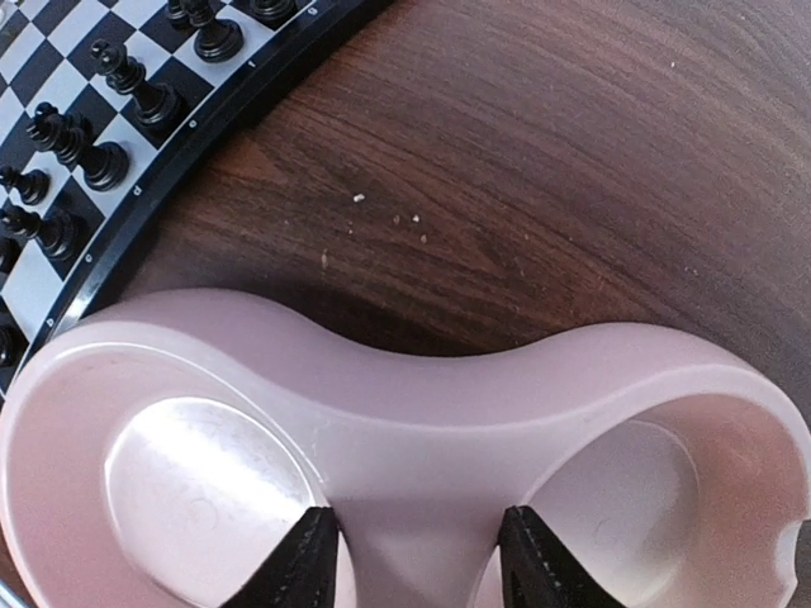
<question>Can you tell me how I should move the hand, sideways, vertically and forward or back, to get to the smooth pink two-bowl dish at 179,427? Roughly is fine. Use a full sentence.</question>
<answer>Shift 77 mm to the left, 1 mm up and 31 mm forward.</answer>
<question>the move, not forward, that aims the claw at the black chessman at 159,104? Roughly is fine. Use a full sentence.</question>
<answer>92 mm to the left and 101 mm up should do it.</answer>
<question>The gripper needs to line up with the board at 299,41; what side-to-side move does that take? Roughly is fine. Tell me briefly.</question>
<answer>Best guess: 44 mm to the left.</answer>
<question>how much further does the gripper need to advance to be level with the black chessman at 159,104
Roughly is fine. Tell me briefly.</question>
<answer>I'd say 78 mm.</answer>
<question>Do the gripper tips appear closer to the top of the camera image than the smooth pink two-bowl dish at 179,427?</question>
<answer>No.</answer>
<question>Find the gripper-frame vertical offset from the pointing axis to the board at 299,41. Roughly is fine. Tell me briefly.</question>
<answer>Move 121 mm up.</answer>
